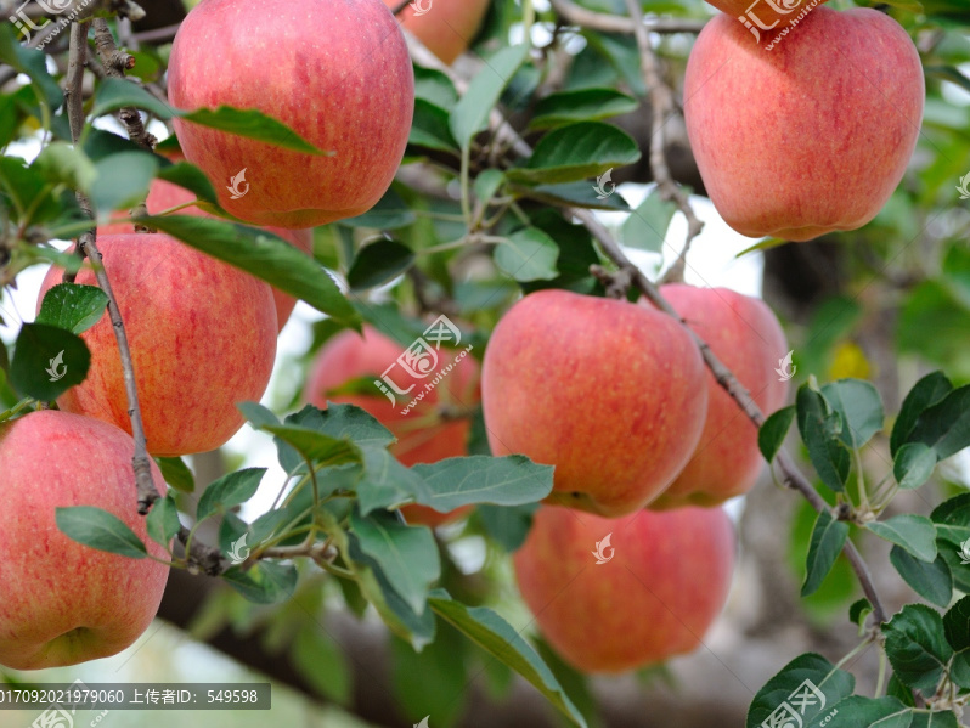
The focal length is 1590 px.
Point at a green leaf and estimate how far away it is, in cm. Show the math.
Pixel: (261, 259)
Edge pixels: (147, 218), (356, 312)
Span in the image = √((356 − 147)² + (312 − 218)²) = 229 px
True span ≈ 7.1 cm
Depth = focal length × true span ÷ span in the image = 1590 × 7.1 ÷ 229 = 49.3 cm
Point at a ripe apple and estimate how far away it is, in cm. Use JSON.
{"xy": [27, 541], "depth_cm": 51.8}
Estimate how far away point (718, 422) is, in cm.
75.1
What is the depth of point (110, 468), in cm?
53.3
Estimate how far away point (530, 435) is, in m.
0.674
